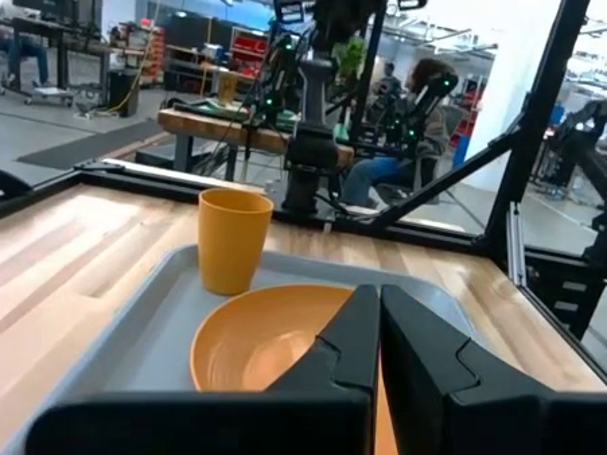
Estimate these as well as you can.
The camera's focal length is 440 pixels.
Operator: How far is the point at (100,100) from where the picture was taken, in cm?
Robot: 548.8
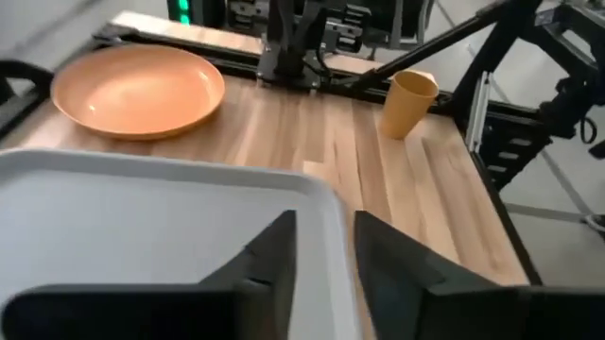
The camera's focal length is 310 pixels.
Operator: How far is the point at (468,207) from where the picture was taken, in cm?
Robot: 48.3
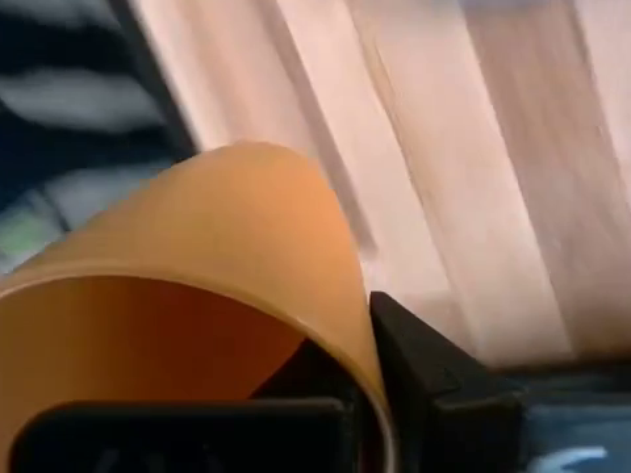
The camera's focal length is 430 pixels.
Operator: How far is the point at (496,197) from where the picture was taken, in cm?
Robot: 23.3
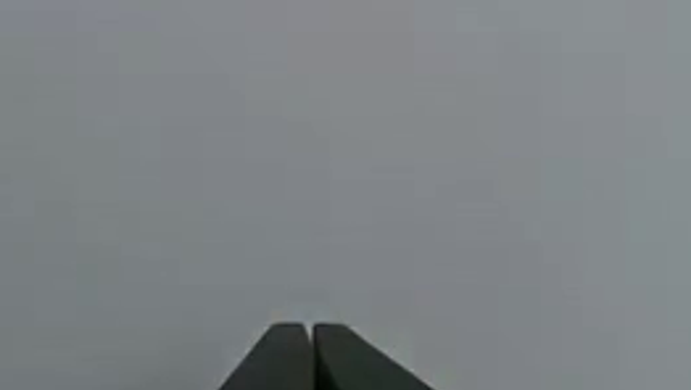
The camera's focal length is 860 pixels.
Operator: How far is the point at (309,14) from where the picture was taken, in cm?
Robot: 14.3
